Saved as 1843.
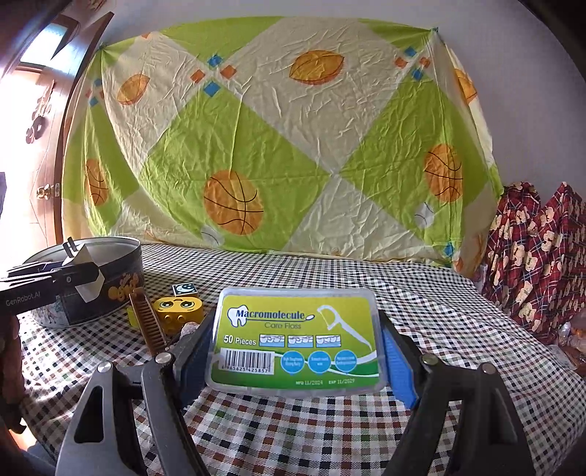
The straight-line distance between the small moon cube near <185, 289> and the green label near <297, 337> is 23.5 centimeters.
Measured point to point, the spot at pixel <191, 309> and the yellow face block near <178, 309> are 1.6 centimeters apart.
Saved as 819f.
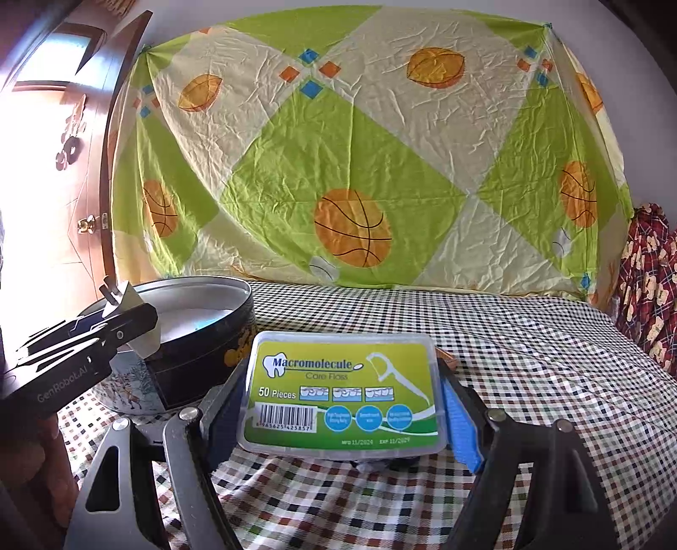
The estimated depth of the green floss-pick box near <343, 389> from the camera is 9.1 centimeters.
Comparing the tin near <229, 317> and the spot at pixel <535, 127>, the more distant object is the spot at pixel <535, 127>.
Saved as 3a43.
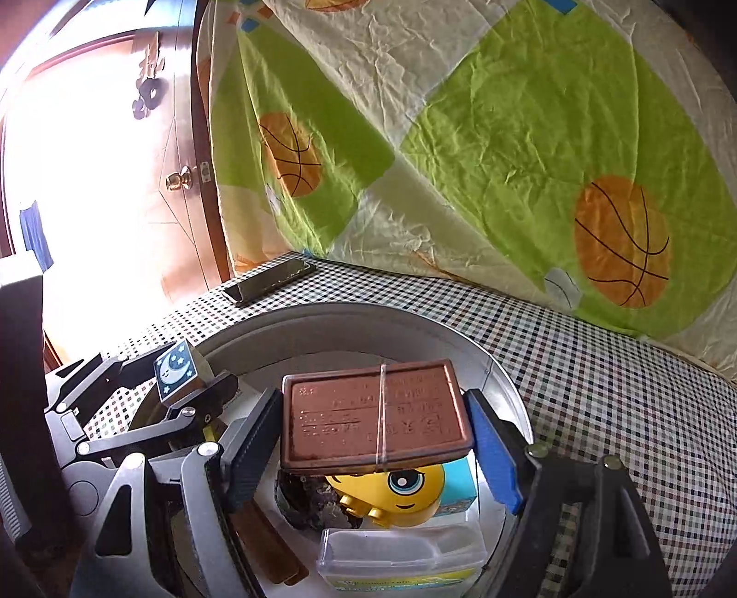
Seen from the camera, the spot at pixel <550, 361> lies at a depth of 26.9 centimeters.
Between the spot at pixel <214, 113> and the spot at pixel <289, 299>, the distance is 44.9 centimeters.
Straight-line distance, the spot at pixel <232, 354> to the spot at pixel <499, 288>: 35.3 centimeters.
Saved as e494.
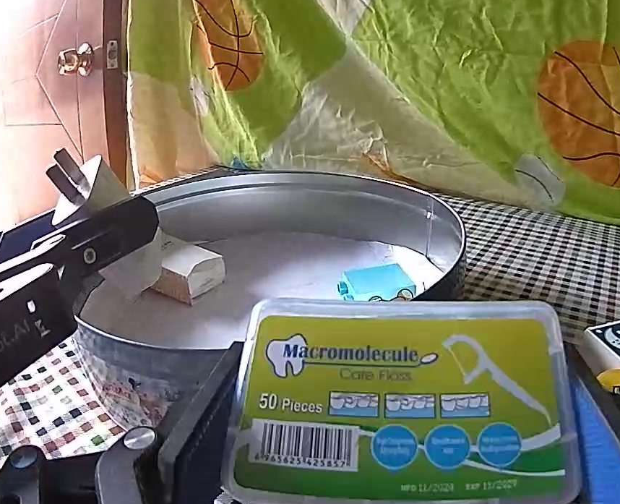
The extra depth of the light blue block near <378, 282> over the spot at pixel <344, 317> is 16.2 centimeters.
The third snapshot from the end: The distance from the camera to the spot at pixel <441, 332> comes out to 35.5 centimeters.
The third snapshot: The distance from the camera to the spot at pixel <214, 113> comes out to 40.6 centimeters.
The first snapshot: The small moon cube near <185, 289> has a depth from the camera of 27.3 centimeters.
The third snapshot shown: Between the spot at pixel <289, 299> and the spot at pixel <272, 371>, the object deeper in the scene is the spot at pixel <289, 299>.
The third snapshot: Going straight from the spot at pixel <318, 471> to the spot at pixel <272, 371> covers 19.0 centimeters.
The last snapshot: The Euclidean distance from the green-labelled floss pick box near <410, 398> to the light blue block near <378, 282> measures 17.9 centimeters.
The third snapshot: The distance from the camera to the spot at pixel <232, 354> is 23.5 centimeters.
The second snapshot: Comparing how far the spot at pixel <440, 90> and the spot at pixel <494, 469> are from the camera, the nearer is the spot at pixel <494, 469>.
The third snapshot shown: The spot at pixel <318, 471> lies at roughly 9.0 centimeters from the camera.
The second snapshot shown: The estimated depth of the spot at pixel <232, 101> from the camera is 44.4 centimeters.
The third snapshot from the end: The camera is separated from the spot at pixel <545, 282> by 45.9 centimeters.
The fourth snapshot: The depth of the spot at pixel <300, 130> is 60.4 centimeters.
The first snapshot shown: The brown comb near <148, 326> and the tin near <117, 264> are 12.4 centimeters apart.
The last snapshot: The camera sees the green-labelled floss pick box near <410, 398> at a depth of 9.0 centimeters.
